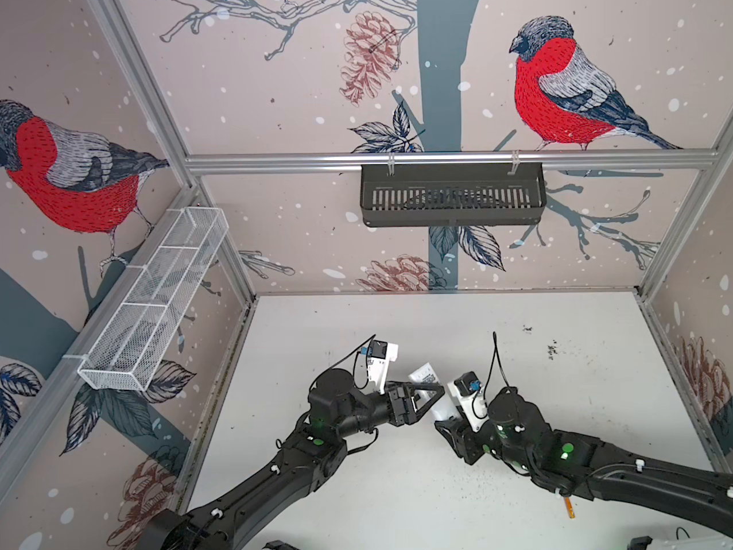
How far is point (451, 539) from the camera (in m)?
0.816
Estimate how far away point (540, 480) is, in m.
0.585
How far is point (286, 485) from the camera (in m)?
0.549
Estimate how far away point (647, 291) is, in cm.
125.4
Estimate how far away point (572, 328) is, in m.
1.156
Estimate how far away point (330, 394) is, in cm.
62.1
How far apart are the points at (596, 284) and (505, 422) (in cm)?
85.3
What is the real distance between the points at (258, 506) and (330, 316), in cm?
76.1
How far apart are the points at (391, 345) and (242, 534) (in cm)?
36.0
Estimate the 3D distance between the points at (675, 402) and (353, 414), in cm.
79.2
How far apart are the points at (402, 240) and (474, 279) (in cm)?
25.6
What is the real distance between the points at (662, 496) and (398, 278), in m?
0.925
